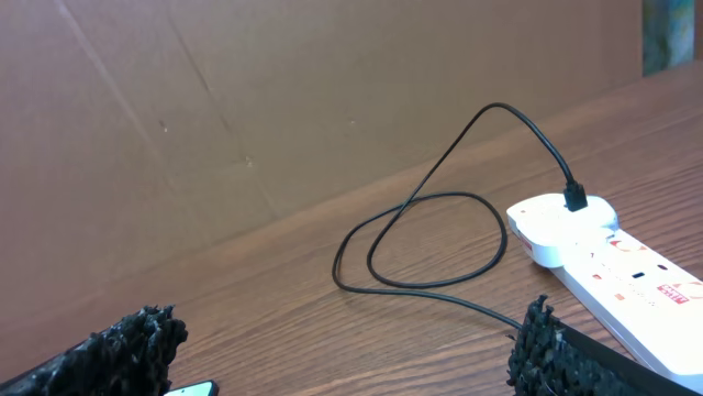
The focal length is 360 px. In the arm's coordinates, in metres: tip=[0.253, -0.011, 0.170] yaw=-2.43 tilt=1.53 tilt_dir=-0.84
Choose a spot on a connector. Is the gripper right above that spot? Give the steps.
Connector: at (575, 193)
Spot straight below the gripper: below the picture
Error right in the picture ≈ 0.145 m
Error up in the picture ≈ 0.181 m
Picture right, in the arm's axes = (cos(yaw), sin(yaw)) = (cos(-2.43), sin(-2.43)) = (-0.757, -0.653)
Picture up, in the arm's axes = (-sin(yaw), cos(yaw)) = (0.653, -0.757)
Move = error right × picture right + error up × picture up = 0.145 × (-0.757, -0.653) + 0.181 × (0.653, -0.757) = (0.008, -0.232) m
Target = tip + move = (0.253, -0.011) + (0.008, -0.232) = (0.261, -0.243) m
Distance to move = √(0.008² + (-0.232)²) = 0.232 m
Lined up (within 0.02 m)? 0.232 ≥ 0.02, so no
